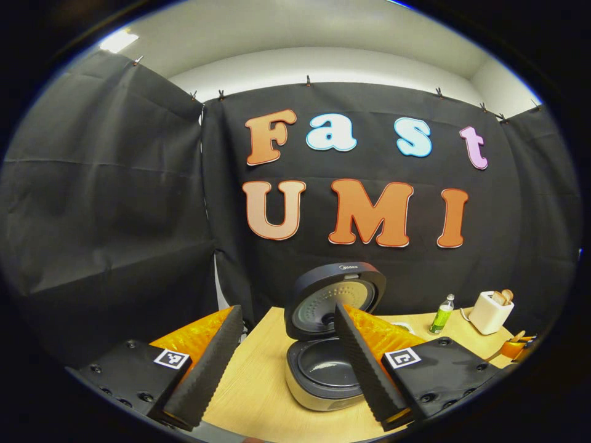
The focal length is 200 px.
The actual distance between pixel [240, 135] and pixel [247, 214] is close to 49.7 cm.
From where the picture was taken, pixel [350, 354] is about 9.3 cm away.
In this image, the depth of pixel [274, 214] is roughly 94.7 cm.
